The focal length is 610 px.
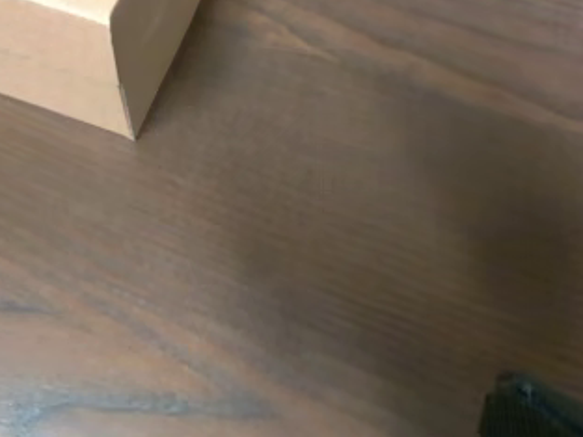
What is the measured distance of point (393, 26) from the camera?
34.0 cm

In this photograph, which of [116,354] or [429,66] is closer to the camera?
[116,354]

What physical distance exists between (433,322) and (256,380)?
8.4cm

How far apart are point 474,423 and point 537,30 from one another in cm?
21.0

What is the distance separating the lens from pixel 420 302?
11.44 inches

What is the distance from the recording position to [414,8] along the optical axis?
34.6 centimetres

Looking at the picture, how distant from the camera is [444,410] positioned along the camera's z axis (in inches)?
10.89

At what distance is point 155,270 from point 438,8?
8.36 inches

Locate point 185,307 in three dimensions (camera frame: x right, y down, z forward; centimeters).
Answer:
(-4.9, 4.1, 27.4)

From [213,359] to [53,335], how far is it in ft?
0.24

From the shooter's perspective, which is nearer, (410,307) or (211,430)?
(211,430)

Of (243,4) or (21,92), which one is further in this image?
(243,4)

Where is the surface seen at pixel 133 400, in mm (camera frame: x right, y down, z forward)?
(-69, 79, 257)

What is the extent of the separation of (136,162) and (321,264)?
0.10 meters

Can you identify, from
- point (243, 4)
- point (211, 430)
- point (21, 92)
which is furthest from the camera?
point (243, 4)

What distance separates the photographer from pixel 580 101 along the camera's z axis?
339mm

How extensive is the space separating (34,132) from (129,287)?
95mm

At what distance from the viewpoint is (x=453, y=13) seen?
34.7cm

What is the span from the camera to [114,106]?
0.26 meters

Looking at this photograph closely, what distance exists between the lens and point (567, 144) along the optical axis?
0.33 meters

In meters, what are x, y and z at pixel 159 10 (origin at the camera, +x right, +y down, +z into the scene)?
(-0.057, -0.090, 0.252)

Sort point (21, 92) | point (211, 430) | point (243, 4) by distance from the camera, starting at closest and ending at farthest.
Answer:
1. point (211, 430)
2. point (21, 92)
3. point (243, 4)

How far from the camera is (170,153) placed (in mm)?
297
